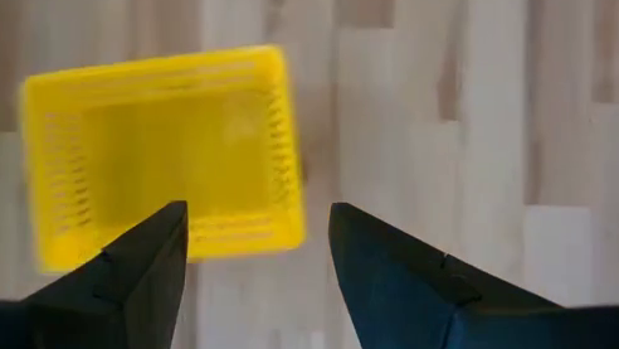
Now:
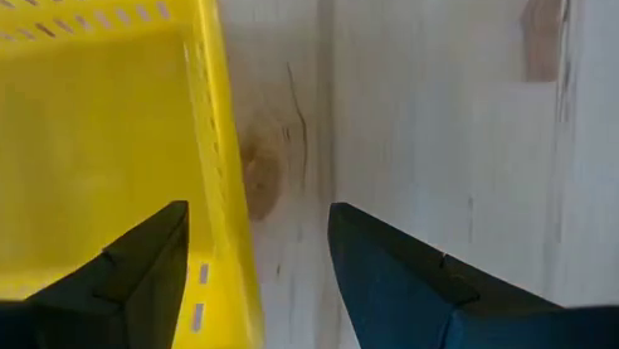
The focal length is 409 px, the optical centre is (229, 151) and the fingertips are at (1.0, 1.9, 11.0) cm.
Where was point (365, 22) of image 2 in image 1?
[355, 90]
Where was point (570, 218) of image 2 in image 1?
[468, 200]
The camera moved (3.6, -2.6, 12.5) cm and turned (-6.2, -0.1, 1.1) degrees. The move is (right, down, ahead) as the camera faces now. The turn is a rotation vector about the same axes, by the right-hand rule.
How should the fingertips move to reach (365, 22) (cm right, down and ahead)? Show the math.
In image 1: (355, 90)
Lens distortion: small, but there's too little parallax to triangulate reliably
Depth ≈ 15.1 cm
Right of the camera = (x - centre x) · depth / focal length = (365 - 229) · 15.1 / 409 = 5.0 cm
Down from the camera = (y - centre y) · depth / focal length = (22 - 151) · 15.1 / 409 = -4.8 cm
From the fingertips = (right, down, depth) - fingertips = (5.0, -4.8, 15.1) - (1.0, 1.9, 11.0) = (4.0, -6.7, 4.1) cm
Between the fingers? no
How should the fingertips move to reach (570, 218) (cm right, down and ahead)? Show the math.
In image 1: (468, 200)
Lens distortion: small
Without the rotation = (468, 200) rotated by (6.2, 0.1, -1.1) degrees = (468, 151)
Shift in x = 468 - 570 = -102 px
Pixels from centre = 468 - 229 = 239 px
Depth = (focal length · move right - pixels from centre · move ahead) / shift = (409 · 3.6 - 239 · 12.5) / (-102) = (1472.4 - 2987.5) / (-102) = -1515.1 / (-102) = 14.9 cm
Right of the camera ≈ 12.6 cm
Down from the camera ≈ 2.5 cm
From the fingertips = (right, down, depth) - fingertips = (12.6, 2.5, 14.9) - (1.0, 1.9, 11.0) = (11.6, 0.6, 3.9) cm
Between the fingers? no
